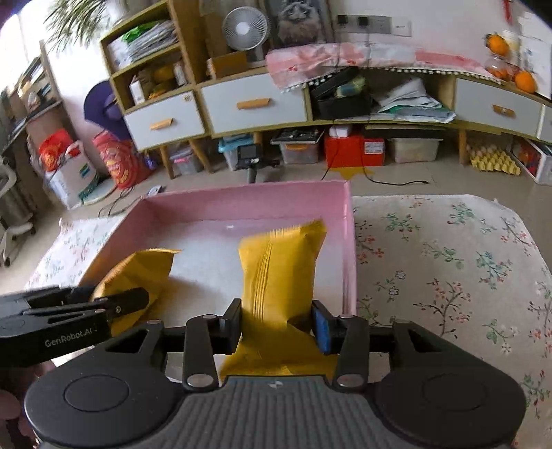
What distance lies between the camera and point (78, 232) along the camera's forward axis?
36.3cm

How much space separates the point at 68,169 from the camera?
3.571ft

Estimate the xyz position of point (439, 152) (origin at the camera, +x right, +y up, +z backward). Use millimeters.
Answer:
(696, 390, -889)

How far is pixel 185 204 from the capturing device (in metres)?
0.280

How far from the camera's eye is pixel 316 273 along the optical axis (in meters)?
0.219

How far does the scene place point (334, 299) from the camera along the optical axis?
0.648ft

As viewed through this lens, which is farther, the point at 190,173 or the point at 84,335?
the point at 190,173

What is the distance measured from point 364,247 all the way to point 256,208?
0.384 feet

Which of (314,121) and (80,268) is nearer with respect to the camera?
(80,268)

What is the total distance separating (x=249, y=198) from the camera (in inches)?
10.26

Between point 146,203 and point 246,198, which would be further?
point 146,203

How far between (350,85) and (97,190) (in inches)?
59.21

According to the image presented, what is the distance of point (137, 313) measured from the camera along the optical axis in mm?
184

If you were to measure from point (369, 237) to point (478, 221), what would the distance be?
138 mm

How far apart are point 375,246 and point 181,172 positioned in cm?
108.8

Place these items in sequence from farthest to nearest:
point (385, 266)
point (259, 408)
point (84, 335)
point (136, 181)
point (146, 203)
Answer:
1. point (136, 181)
2. point (146, 203)
3. point (385, 266)
4. point (84, 335)
5. point (259, 408)

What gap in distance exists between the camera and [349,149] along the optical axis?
0.865 m

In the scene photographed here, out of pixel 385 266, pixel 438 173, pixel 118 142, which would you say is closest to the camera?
pixel 385 266

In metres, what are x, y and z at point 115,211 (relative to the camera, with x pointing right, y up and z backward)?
(-0.775, 0.154, -1.048)

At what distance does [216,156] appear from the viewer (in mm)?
1069

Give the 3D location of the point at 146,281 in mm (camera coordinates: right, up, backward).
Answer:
(-116, -33, -204)

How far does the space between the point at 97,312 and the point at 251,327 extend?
0.325ft

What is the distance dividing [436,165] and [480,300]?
0.901 metres
